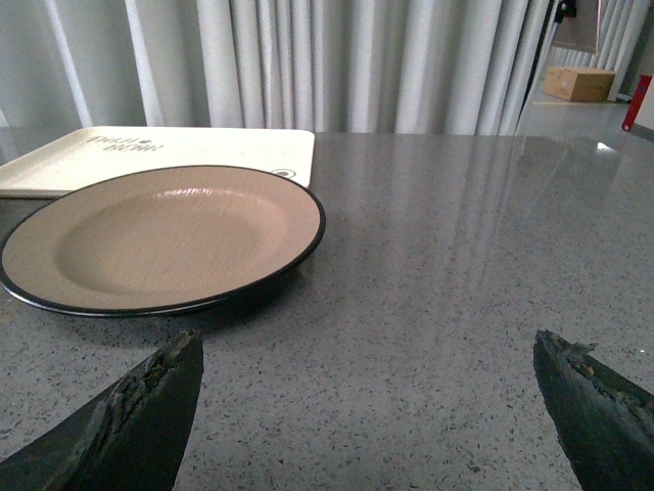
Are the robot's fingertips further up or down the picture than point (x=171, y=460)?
up
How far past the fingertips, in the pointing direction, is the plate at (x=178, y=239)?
about 21.6 centimeters
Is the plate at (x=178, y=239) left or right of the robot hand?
left
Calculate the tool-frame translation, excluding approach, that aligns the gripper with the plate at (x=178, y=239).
left: 13.1 centimeters, then down: 8.9 centimeters
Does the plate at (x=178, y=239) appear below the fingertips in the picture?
no
